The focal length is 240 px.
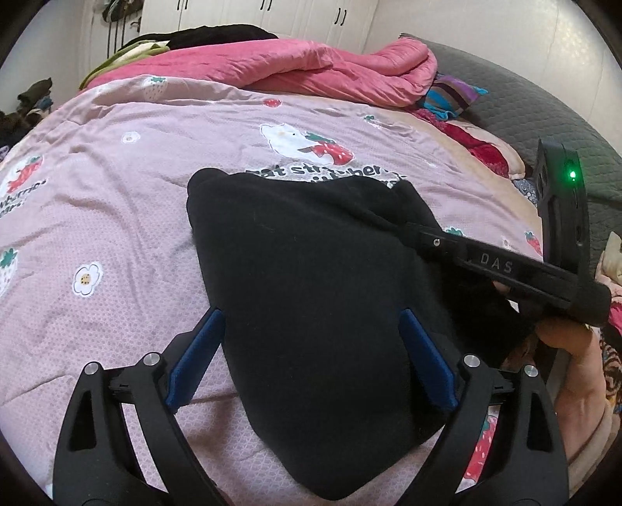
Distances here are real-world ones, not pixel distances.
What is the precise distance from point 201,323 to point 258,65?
0.73 m

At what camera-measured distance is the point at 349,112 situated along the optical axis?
2.027 ft

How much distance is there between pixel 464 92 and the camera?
2.907 ft

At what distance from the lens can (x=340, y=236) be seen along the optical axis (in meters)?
0.17

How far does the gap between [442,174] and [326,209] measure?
1.245ft

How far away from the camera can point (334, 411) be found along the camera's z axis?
9.9cm

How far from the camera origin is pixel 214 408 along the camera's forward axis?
115mm

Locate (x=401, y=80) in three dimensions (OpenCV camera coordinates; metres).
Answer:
(0.477, -0.881, 0.973)

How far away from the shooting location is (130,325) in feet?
0.43

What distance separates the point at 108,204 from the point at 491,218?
0.59m

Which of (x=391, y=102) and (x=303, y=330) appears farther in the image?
(x=391, y=102)

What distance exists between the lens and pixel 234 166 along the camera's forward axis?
0.28 meters

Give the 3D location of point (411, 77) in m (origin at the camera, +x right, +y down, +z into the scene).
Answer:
(0.566, -0.956, 1.009)

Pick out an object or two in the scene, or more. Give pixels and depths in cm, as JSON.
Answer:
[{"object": "pink strawberry-print bedspread", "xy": [116, 202], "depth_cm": 18.9}, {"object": "small black garment", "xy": [311, 280], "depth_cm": 14.3}, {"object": "striped cloth", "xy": [451, 93], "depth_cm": 93.3}, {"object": "bunched pink quilt", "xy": [331, 70], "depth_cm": 75.9}]

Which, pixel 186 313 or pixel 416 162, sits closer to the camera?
pixel 186 313

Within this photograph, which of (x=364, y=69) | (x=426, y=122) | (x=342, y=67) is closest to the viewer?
(x=342, y=67)

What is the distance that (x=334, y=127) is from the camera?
46.4 cm
